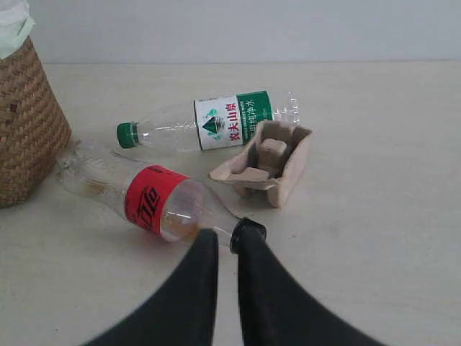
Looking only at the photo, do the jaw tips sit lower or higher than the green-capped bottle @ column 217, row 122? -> lower
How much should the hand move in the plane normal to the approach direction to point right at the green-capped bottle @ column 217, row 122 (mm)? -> left 11 millimeters, down 35 millimeters
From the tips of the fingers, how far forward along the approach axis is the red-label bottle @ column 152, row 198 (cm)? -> roughly 18.2 centimeters
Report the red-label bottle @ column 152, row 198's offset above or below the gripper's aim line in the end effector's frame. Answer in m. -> down 0.071 meters
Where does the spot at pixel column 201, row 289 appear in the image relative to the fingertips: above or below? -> below
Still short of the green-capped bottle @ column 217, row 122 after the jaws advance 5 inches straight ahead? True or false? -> true
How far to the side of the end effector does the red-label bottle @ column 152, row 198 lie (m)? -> left 0.066 meters
